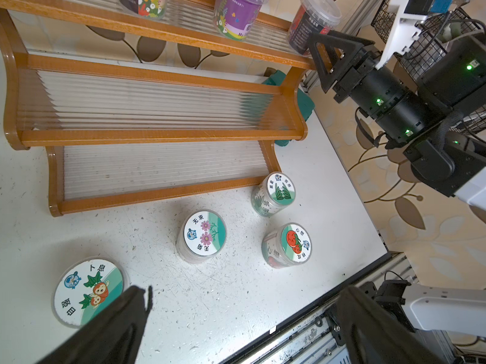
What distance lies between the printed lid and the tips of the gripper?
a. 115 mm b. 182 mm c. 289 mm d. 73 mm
c

